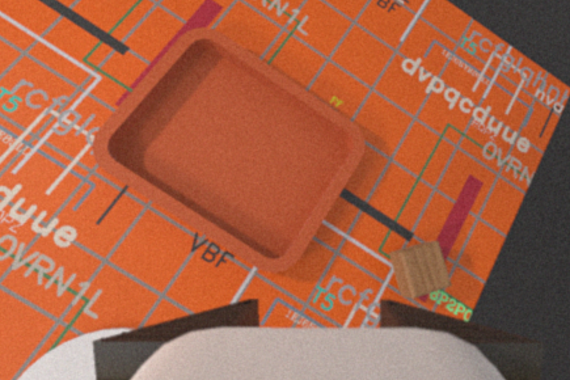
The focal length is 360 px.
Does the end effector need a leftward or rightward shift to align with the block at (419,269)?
Right.
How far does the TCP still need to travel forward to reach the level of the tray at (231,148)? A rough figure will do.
4 in.
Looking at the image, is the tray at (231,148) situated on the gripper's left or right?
Left.
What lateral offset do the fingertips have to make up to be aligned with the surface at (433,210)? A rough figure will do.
3 in right.
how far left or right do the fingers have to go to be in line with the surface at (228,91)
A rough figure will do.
2 in left.
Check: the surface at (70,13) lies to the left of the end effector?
Yes.
